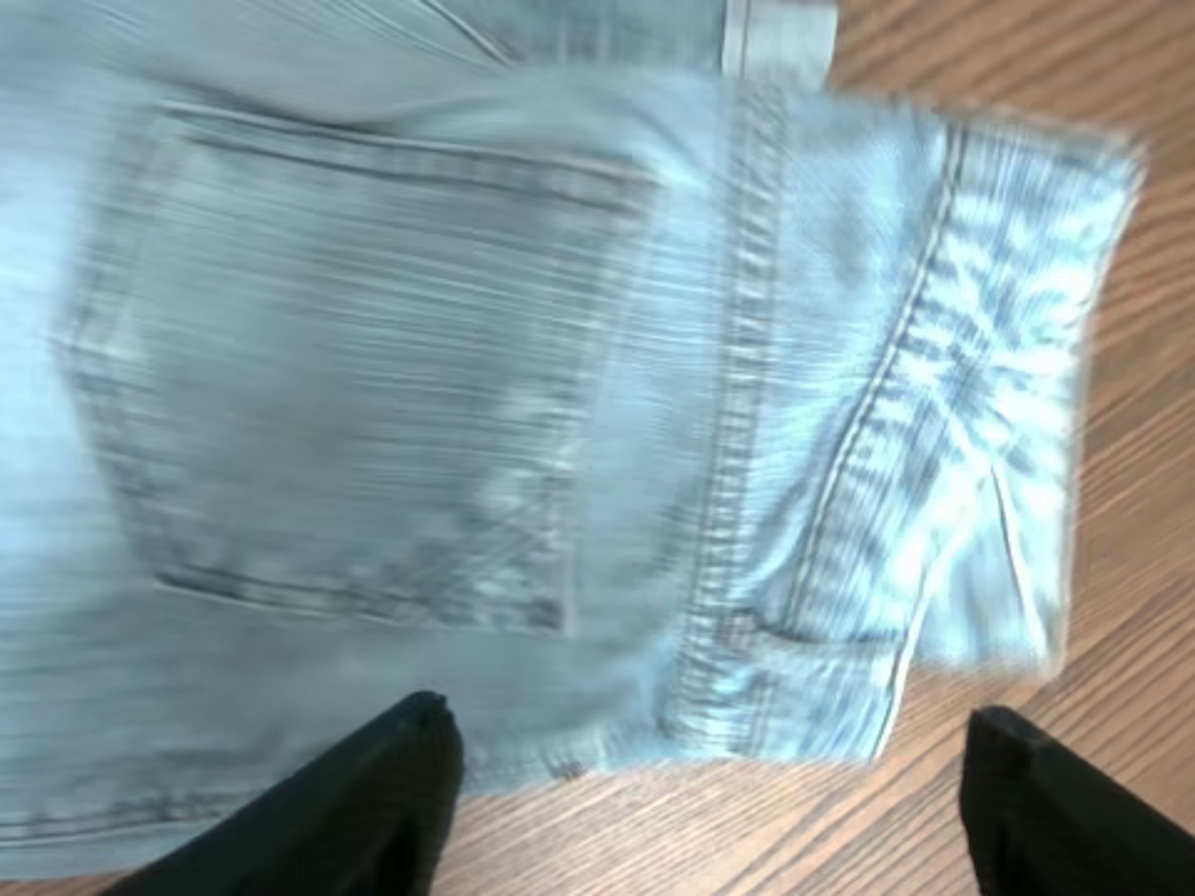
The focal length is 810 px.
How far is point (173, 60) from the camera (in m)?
0.208
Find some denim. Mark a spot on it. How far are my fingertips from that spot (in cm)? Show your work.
Where the fingertips would meet: at (707, 736), depth ≈ 9.5 cm
Denim: at (516, 394), depth ≈ 25.0 cm
Ahead = object depth − fingertip depth = 25.0 − 9.5 = 15.5 cm
Right of the fingertips ≈ -6.0 cm
Down from the fingertips ≈ -5.1 cm
Total distance = √(ahead² + right² + down²) = √(15.5² + (-6.0)² + (-5.1)²) = 17.4 cm
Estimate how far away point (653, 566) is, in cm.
27.3
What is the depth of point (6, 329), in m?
0.209
